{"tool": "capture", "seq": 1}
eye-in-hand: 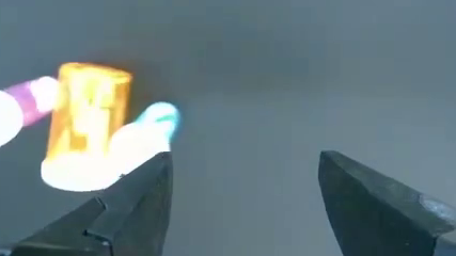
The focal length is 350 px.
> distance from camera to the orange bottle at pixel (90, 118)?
about 7.8 inches
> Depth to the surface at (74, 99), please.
about 7.6 inches
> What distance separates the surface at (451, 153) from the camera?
about 9.2 inches
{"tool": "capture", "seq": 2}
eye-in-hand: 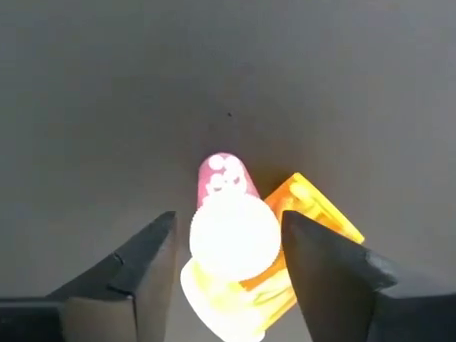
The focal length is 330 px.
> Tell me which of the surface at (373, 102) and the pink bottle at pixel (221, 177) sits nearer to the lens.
the pink bottle at pixel (221, 177)
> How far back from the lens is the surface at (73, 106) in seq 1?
about 7.6 inches
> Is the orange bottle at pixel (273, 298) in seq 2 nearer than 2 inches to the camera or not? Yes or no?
no
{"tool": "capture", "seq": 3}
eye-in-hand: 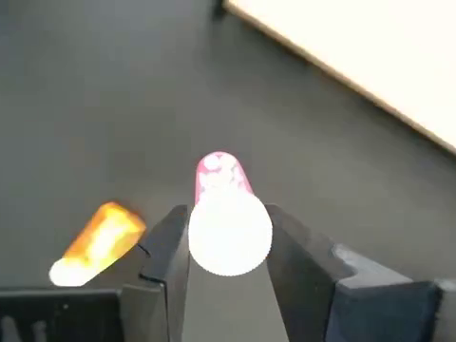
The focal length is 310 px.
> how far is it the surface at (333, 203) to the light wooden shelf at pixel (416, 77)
about 5.2 inches
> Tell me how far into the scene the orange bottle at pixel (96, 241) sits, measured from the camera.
about 9.6 inches
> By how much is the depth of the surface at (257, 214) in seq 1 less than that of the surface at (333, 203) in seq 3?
2.5 inches
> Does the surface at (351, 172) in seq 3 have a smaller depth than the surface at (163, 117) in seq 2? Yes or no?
no
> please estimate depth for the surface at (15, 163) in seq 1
about 9.6 inches
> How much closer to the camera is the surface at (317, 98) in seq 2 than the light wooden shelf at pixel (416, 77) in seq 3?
4.8 inches
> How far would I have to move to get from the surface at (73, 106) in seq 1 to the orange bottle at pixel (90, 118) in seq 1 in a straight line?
about 0.5 inches
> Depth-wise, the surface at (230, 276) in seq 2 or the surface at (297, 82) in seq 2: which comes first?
the surface at (230, 276) in seq 2
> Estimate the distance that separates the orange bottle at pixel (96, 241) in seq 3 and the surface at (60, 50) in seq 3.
about 6.7 inches
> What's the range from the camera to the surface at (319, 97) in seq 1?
about 8.8 inches
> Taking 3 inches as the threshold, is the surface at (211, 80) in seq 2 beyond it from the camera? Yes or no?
yes
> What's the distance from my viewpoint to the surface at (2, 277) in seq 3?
about 10.4 inches
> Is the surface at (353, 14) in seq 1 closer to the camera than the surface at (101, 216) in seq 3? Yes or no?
yes
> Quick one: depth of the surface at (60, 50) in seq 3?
about 10.2 inches
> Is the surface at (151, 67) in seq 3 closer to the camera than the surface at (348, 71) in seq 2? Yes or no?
no
